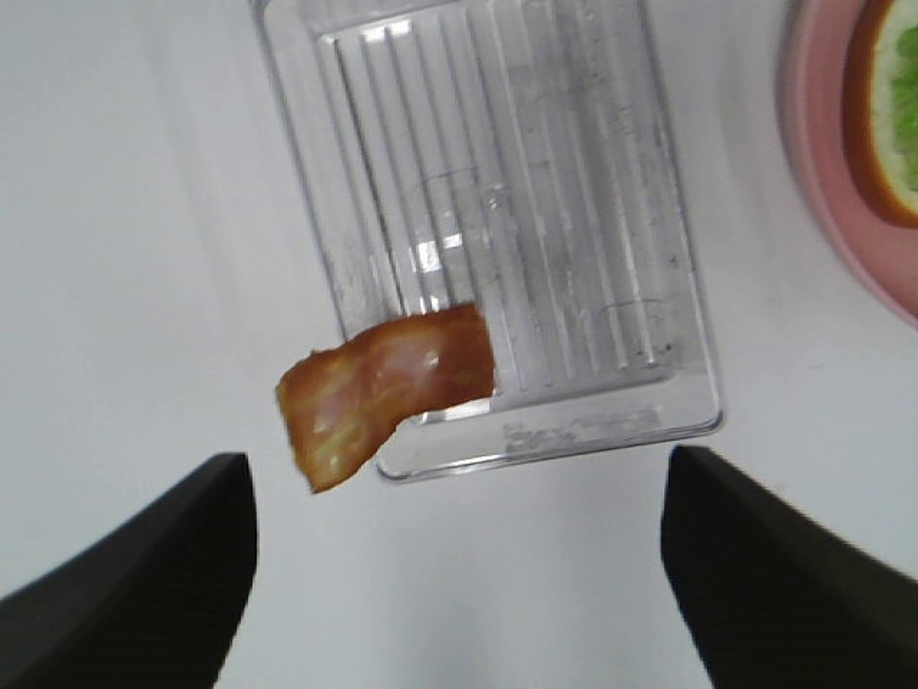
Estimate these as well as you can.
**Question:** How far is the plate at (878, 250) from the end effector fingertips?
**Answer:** 23.4 cm.

